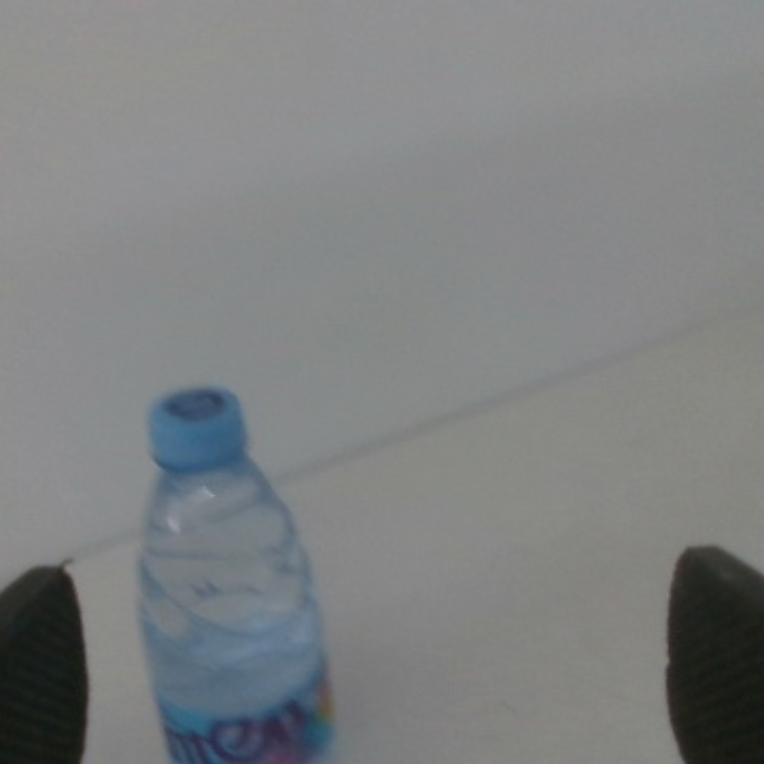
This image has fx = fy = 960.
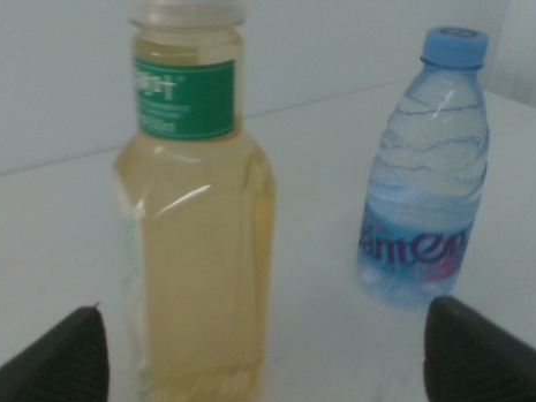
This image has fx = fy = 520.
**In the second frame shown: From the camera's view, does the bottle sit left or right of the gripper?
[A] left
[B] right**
B

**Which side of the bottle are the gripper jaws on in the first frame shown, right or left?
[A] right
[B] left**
A

